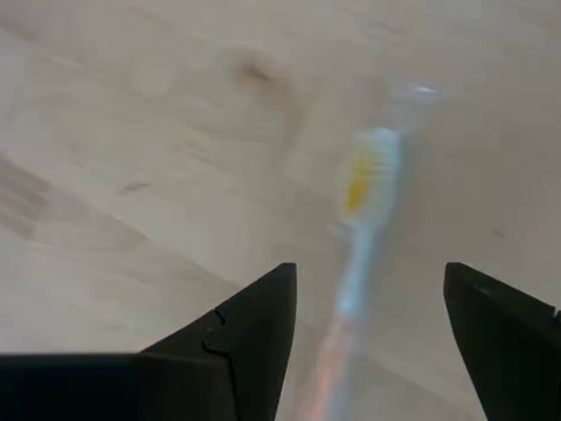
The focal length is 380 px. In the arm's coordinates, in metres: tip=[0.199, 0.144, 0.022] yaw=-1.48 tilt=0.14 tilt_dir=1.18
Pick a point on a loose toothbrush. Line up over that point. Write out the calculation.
Loose toothbrush: at (355, 239)
Spot straight below the gripper: (373, 232)
Error right in the image ≈ -0.007 m
Error up in the image ≈ -0.003 m
Image right, in the arm's axes = (cos(yaw), sin(yaw)) = (cos(-1.48), sin(-1.48)) = (0.091, -0.996)
Image up, in the arm's axes = (-sin(yaw), cos(yaw)) = (0.996, 0.091)
Move = error right × image right + error up × image up = -0.007 × (0.091, -0.996) + (-0.003) × (0.996, 0.091) = (-0.004, 0.007) m
Target = tip + move = (0.199, 0.144) + (-0.004, 0.007) = (0.195, 0.151) m
Distance to move = √((-0.004)² + 0.007²) = 0.008 m
Already lined up (within 0.02 m)? 0.008 < 0.02, so yes
